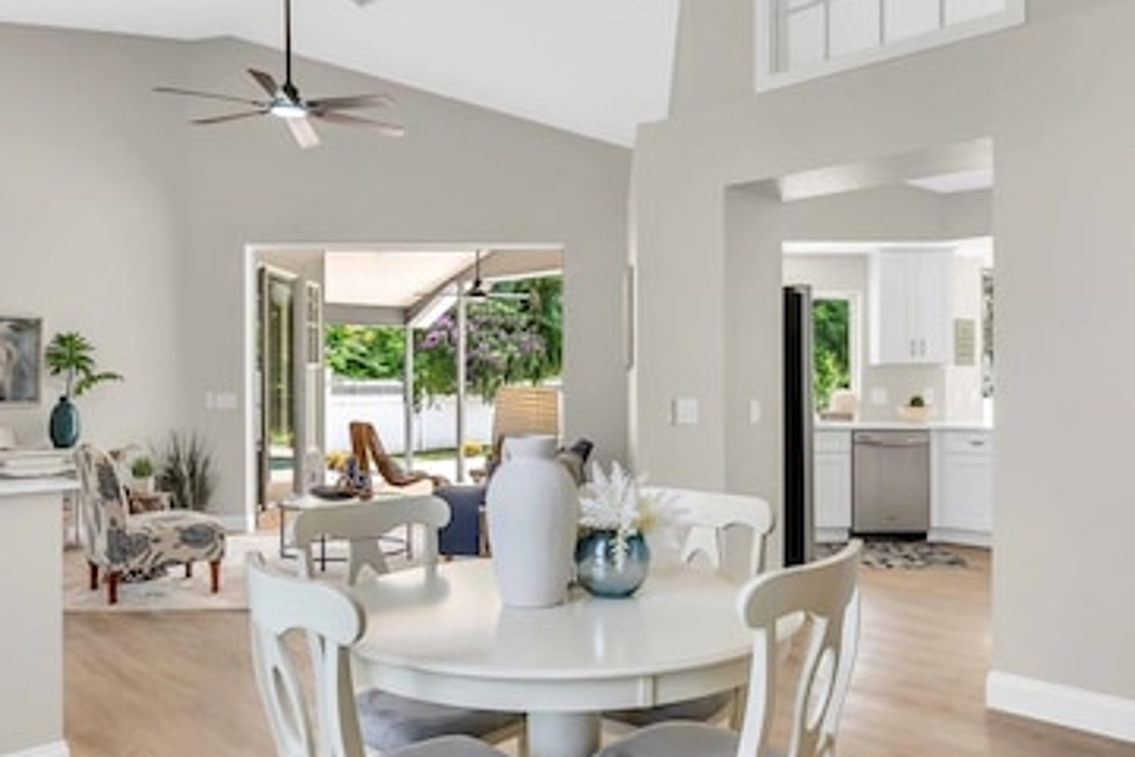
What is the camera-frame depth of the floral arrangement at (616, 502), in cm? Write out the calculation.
Opposite edges: (618, 462), (618, 552)
Actual size across the line of sight ≈ 20.8 cm
Size in pixels = 552 - 462 = 90 px
Focal length ≈ 1000 px
Distance from the camera = focal length × actual size / size in pixels = 1000 × 20.8 / 90 = 231.1 cm
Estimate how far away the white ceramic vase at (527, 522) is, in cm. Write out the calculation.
Opposite edges: (532, 434), (532, 609)
Actual size across the line of sight ≈ 39.5 cm
Size in pixels = 609 - 434 = 175 px
Distance from the camera = focal length × actual size / size in pixels = 1000 × 39.5 / 175 = 225.7 cm
